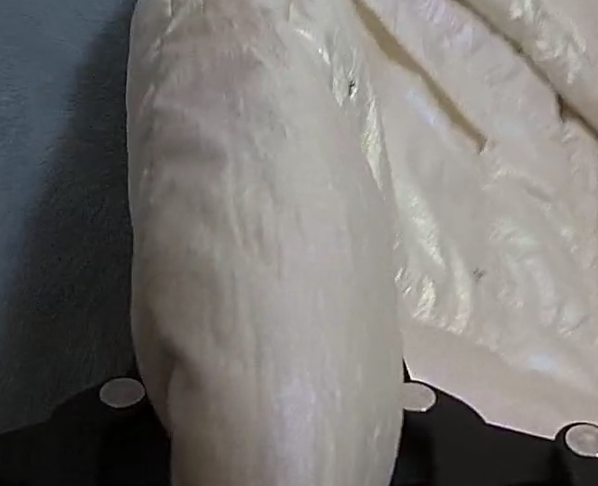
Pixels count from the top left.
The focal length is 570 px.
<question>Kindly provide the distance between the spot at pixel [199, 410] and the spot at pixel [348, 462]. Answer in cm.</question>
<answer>Estimated: 2.0 centimetres.</answer>
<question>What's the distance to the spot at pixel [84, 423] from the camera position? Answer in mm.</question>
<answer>Roughly 77 millimetres from the viewpoint.</answer>
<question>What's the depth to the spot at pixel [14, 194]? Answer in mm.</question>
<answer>The camera is 156 millimetres from the spot at pixel [14, 194].</answer>
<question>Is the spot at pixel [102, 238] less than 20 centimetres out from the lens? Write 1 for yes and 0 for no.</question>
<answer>1</answer>
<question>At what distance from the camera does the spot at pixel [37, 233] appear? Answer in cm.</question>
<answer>Estimated at 15.8 centimetres.</answer>
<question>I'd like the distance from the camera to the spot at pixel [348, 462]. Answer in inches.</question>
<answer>2.7 inches from the camera.</answer>
